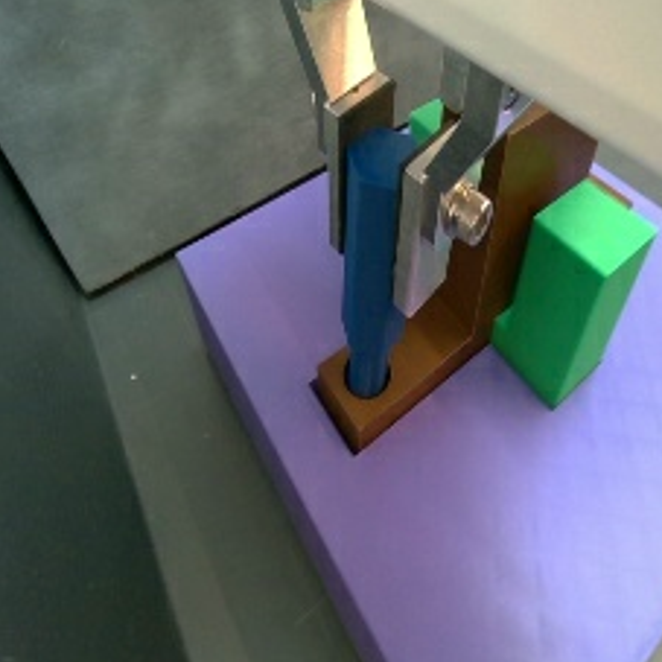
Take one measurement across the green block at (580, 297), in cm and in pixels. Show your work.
Real size ≈ 4.1 cm
Endpoints: (524, 274), (621, 315)
Size in the image = √((621 − 524)² + (315 − 274)²) = 105 px
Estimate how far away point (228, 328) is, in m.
0.21
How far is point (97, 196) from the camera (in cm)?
30.1
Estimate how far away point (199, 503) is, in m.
0.23
